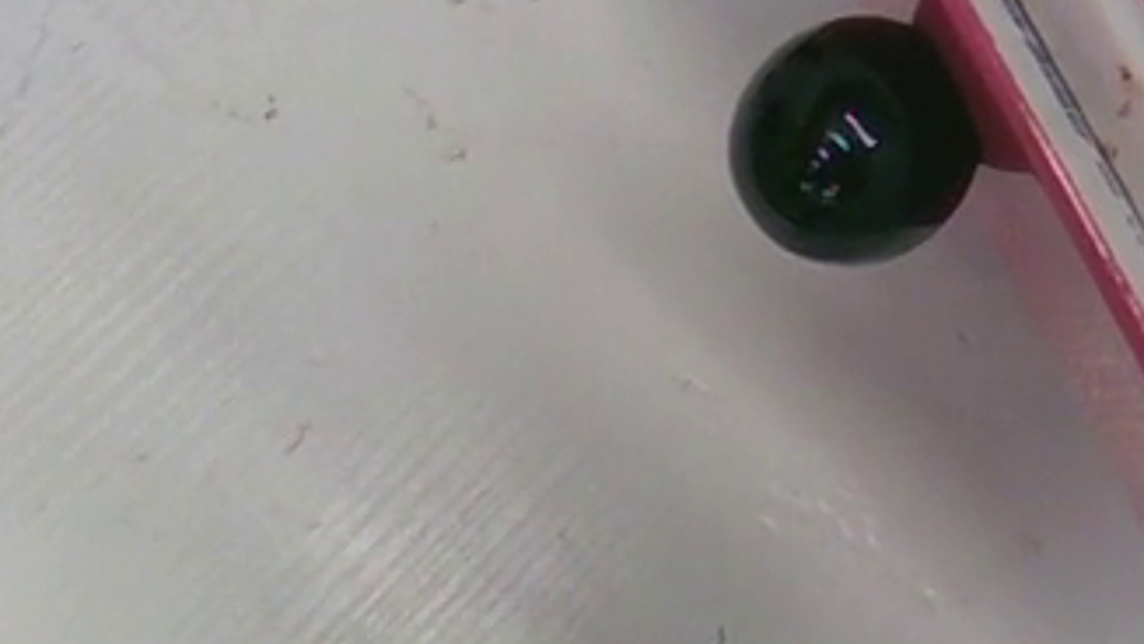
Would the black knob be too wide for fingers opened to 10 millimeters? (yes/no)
yes
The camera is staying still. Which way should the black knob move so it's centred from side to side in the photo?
left
